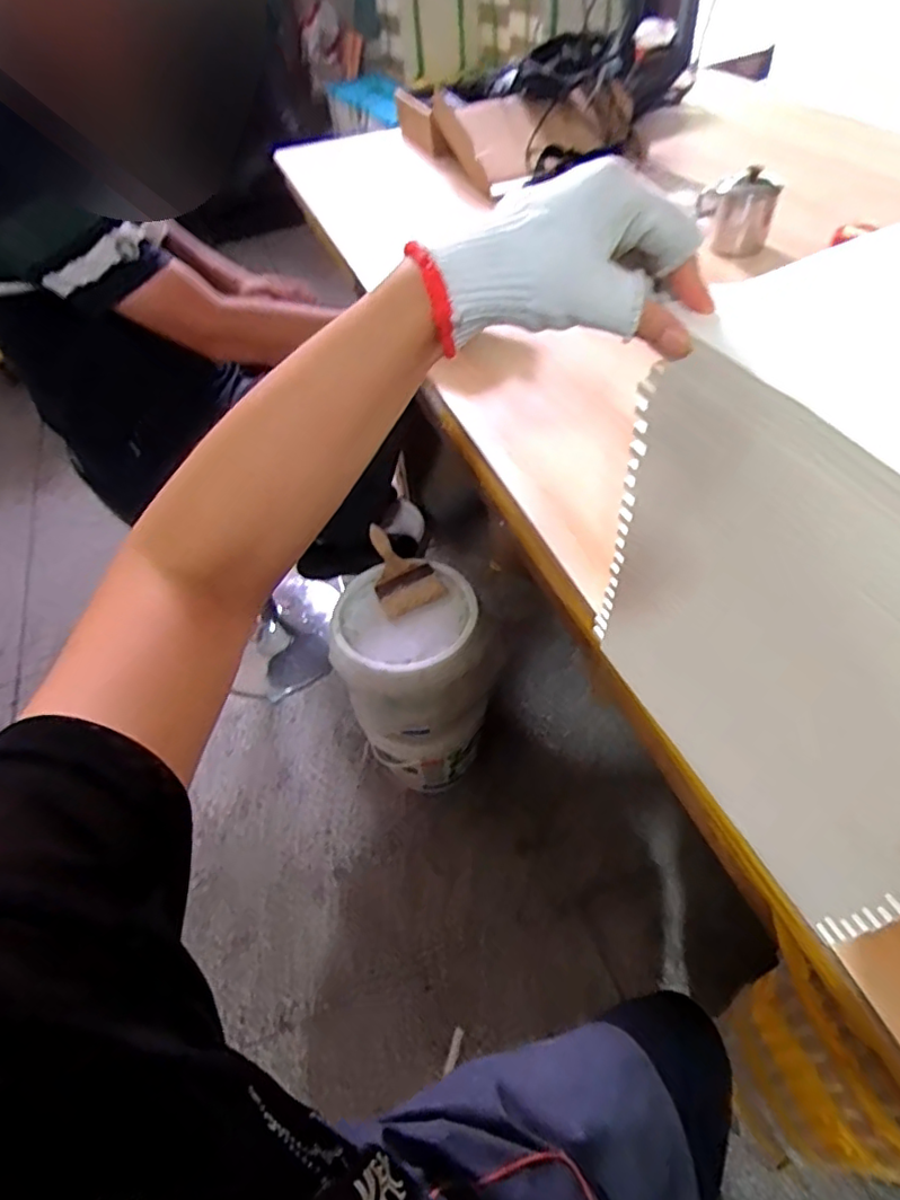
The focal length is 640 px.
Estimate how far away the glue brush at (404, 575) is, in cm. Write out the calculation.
Edges: (374, 525), (413, 612)
Physical size across the line of sight ~ 17.1 cm
Apparent size = sqrt((413 - 374)**2 + (612 - 525)**2) = 95 px
Distance from the camera = focal length * physical size / apparent size = 640 * 17.1 / 95 = 115.2 cm
